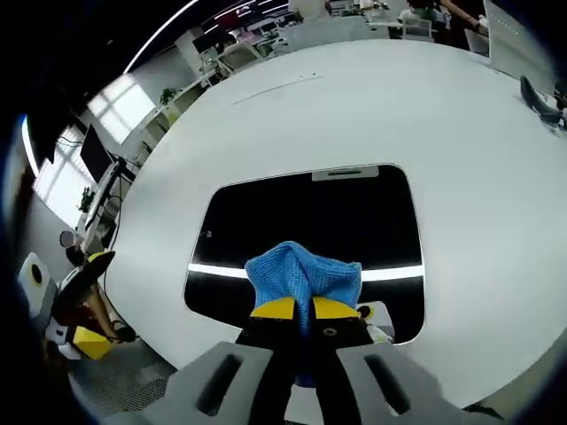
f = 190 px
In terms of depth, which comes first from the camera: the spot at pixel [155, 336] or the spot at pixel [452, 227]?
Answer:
The spot at pixel [452, 227] is the nearer one.
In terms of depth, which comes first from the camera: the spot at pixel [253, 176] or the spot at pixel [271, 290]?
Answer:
The spot at pixel [271, 290] is the nearer one.
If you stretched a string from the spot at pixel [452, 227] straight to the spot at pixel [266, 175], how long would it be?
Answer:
The distance is about 209 millimeters.
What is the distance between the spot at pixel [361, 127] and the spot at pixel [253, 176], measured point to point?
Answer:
Somewhere around 157 millimeters.
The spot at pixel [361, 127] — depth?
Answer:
Depth: 215 millimeters.
